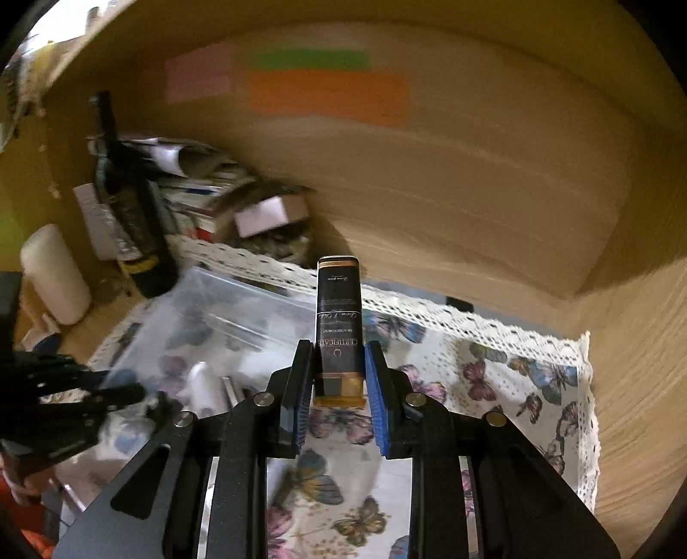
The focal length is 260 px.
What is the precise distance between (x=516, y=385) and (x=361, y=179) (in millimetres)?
316

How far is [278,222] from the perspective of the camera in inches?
12.02

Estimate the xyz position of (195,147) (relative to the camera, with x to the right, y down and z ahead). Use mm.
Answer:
(-193, -187, 288)

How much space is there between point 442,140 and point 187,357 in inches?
14.57

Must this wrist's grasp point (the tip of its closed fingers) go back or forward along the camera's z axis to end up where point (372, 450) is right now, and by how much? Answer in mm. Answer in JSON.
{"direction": "forward", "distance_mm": 71}

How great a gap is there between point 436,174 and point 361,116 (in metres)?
0.110

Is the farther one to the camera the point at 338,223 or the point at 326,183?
the point at 338,223

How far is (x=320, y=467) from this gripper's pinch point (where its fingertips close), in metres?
0.132

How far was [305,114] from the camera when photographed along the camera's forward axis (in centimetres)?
27.7

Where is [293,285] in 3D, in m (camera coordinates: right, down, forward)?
(-0.052, 0.001, 0.319)

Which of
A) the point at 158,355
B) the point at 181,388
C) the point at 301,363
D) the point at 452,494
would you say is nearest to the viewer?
the point at 452,494

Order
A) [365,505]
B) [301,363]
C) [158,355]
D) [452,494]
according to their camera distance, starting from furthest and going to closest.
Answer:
[158,355]
[365,505]
[301,363]
[452,494]

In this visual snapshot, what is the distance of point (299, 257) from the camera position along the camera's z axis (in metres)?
0.331

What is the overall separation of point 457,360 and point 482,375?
0.120 feet

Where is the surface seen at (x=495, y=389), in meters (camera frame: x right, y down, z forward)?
(0.177, 0.117, 0.241)

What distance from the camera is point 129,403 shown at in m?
0.147

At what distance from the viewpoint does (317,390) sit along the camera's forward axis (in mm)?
111

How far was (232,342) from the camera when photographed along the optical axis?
0.271 m

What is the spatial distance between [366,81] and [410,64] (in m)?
0.053

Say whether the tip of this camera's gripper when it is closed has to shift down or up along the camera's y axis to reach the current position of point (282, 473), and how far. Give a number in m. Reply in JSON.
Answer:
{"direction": "down", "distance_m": 0.122}

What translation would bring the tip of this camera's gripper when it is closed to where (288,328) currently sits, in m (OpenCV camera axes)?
(-0.055, 0.012, 0.158)

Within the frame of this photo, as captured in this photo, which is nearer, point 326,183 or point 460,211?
point 460,211

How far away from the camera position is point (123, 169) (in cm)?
20.7

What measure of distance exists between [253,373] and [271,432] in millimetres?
200

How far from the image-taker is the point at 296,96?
10.37 inches

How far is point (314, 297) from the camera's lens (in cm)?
32.4

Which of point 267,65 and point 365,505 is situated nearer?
point 365,505
